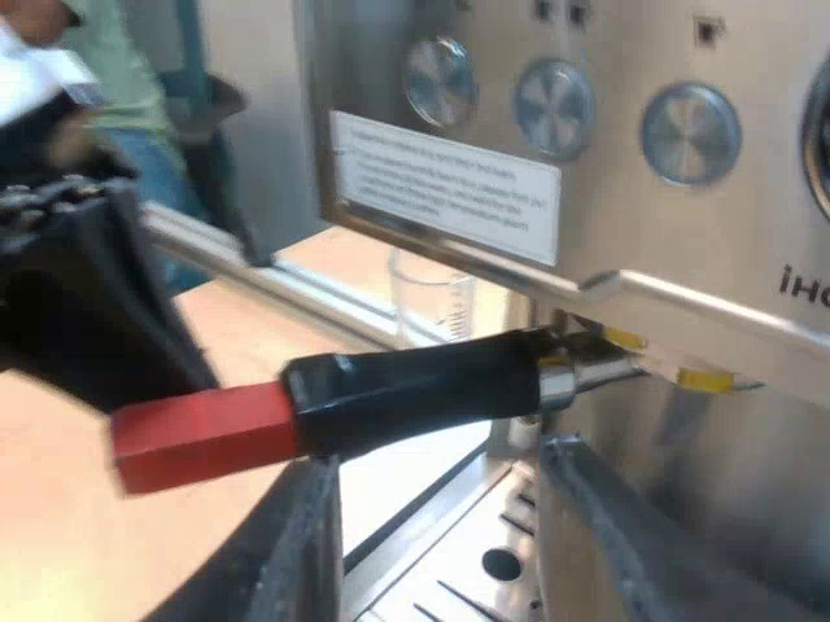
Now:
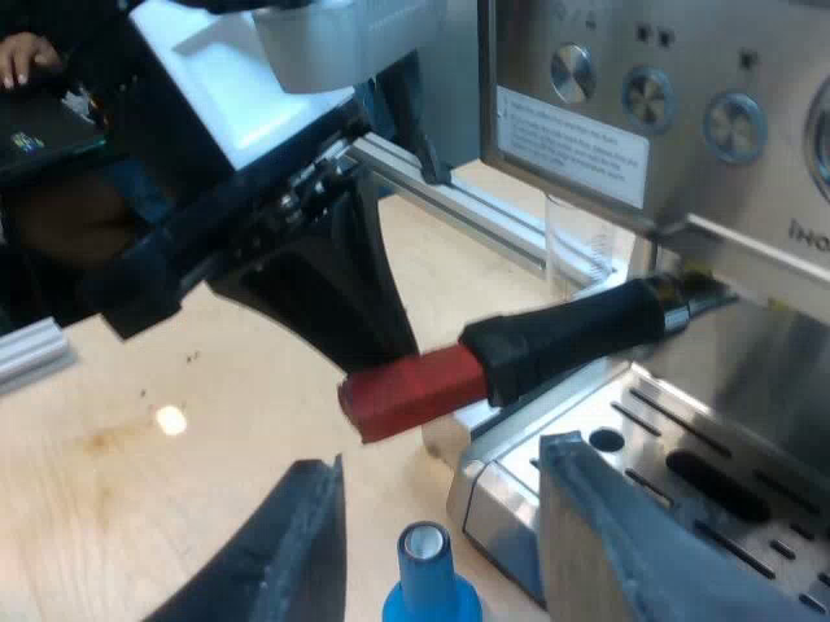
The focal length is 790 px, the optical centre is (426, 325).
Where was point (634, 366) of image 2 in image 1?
[518, 465]
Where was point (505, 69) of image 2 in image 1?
[341, 86]
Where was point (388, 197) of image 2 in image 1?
[201, 285]
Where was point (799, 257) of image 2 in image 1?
[796, 318]
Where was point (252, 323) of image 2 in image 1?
[32, 452]
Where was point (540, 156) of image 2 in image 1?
[400, 204]
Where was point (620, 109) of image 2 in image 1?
[513, 127]
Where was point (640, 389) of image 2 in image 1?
[528, 492]
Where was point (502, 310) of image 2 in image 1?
hidden
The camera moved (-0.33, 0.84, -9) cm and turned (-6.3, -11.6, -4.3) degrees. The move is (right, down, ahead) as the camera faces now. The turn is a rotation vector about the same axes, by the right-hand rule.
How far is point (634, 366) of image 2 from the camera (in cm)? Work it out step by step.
Match in image 1: (518, 465)
Lens distortion: small
With the camera's turn undone = (518, 465) rotated by (6.3, 11.6, 4.3) degrees = (676, 394)
Disparity in x = 676 - 634 = 42 px
Pixels from centre = 676 - 426 = 250 px
Depth = (focal length × move right - pixels from centre × move ahead) / disparity = (790 × (-0.33) - 250 × (-9)) / 42 = (-260.7 - (-2250)) / 42 = 1989.3 / 42 = 47.4 cm
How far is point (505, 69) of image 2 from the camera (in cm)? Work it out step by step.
Match in image 1: (341, 86)
Lens distortion: small
With the camera's turn undone = (341, 86) rotated by (6.3, 11.6, 4.3) degrees = (524, -13)
Disparity in y = -13 - 69 = -82 px
Pixels from centre = -13 - 325 = -338 px
Depth = (focal length × move down - pixels from centre × move ahead) / disparity = (790 × 0.84 - (-338) × (-9)) / (-82) = (663.6 - 3042) / (-82) = -2378.4 / (-82) = 29.0 cm
